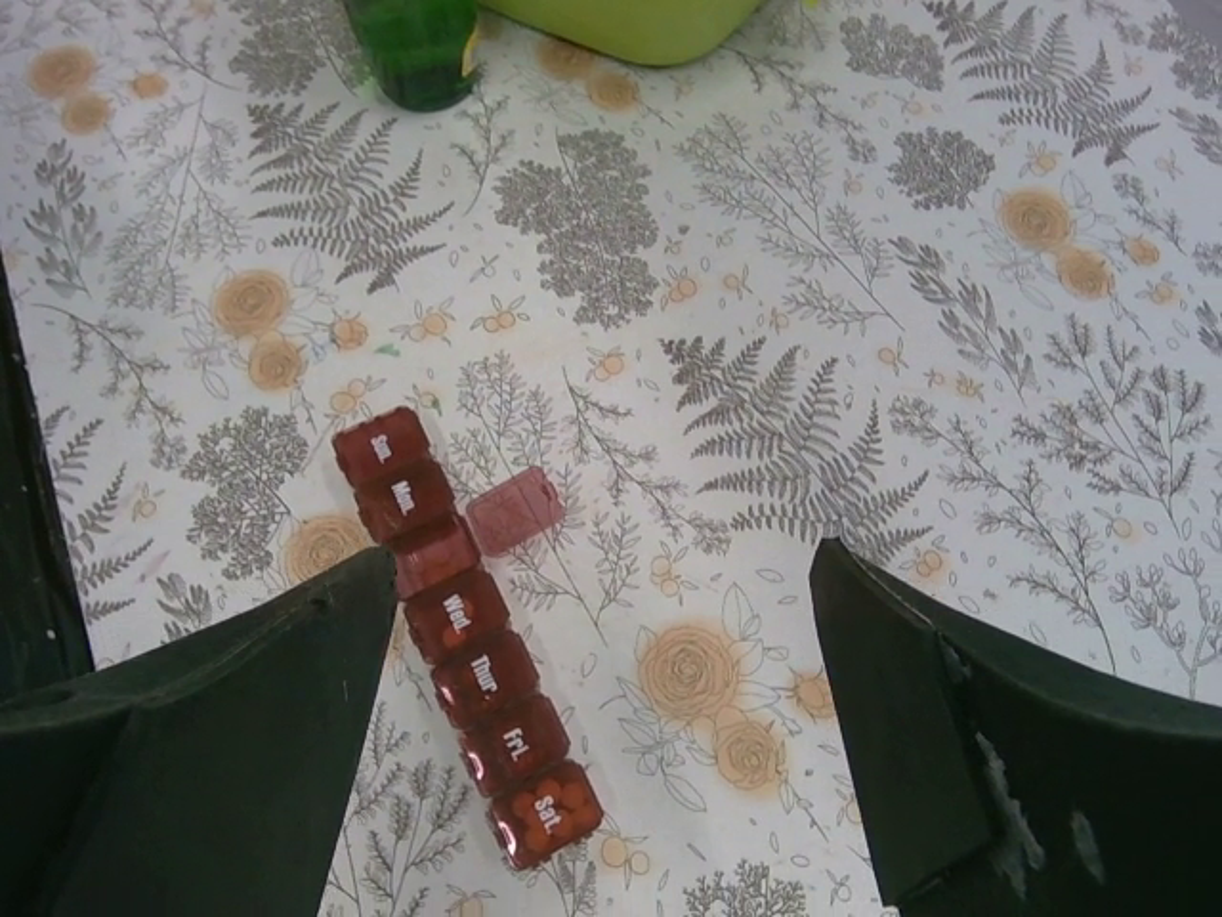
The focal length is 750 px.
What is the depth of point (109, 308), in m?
0.39
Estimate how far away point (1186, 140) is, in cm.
43.2
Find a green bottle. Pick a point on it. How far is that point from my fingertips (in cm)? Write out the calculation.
Where the fingertips would meet: at (604, 563), depth ≈ 14.9 cm
Green bottle: at (417, 42), depth ≈ 39.6 cm
Ahead = object depth - fingertip depth = 39.6 - 14.9 = 24.7 cm
Right of the fingertips ≈ -10.2 cm
Down from the fingertips ≈ -24.5 cm
Total distance = √(ahead² + right² + down²) = √(24.7² + (-10.2)² + (-24.5)²) = 36.3 cm
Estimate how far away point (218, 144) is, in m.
0.43
